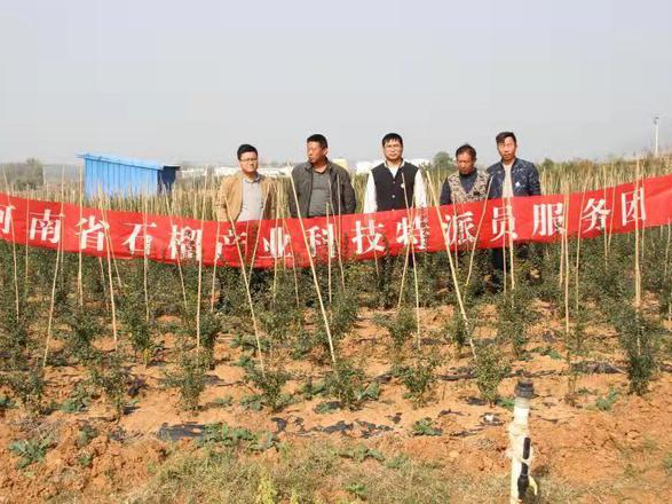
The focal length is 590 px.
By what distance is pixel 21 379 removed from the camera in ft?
12.4

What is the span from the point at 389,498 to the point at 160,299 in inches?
125

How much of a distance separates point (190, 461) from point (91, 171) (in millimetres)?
16376

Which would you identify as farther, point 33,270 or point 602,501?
point 33,270

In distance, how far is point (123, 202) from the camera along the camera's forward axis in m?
11.8

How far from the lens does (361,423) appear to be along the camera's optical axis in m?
3.64

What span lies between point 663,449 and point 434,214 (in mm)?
2886

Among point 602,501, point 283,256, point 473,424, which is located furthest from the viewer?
point 283,256

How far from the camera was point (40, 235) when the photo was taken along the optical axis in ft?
17.9

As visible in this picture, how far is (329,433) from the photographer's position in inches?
139

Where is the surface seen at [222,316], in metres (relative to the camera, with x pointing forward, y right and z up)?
(4.93, -0.95, -0.54)

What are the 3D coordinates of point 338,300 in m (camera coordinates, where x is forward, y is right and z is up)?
(4.68, 0.02, -0.39)

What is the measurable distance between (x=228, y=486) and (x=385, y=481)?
0.78 meters

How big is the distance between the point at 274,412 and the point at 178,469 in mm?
867

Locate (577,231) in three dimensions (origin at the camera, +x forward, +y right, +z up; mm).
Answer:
(5992, 2427, 201)

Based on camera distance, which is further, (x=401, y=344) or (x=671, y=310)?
(x=671, y=310)

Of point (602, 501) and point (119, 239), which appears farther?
point (119, 239)

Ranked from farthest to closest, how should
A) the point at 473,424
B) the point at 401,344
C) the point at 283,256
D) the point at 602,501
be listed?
the point at 283,256, the point at 401,344, the point at 473,424, the point at 602,501

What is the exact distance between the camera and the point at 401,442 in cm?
338

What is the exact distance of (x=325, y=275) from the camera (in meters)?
5.44

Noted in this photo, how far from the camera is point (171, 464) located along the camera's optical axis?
122 inches

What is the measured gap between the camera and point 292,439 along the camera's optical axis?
341 cm

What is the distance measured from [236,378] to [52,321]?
5.77 ft
